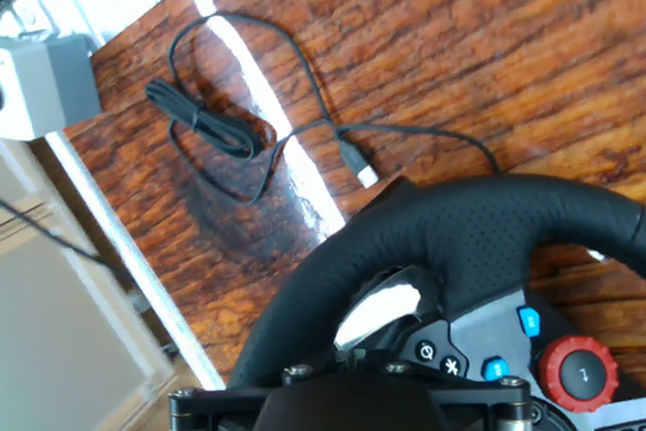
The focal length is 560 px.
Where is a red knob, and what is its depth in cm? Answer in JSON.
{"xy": [577, 367], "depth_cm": 25.6}
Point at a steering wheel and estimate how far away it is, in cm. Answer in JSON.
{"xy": [465, 227], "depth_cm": 25.6}
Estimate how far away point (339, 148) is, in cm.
40.8
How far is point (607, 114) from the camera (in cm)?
32.8
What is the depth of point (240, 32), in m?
0.409
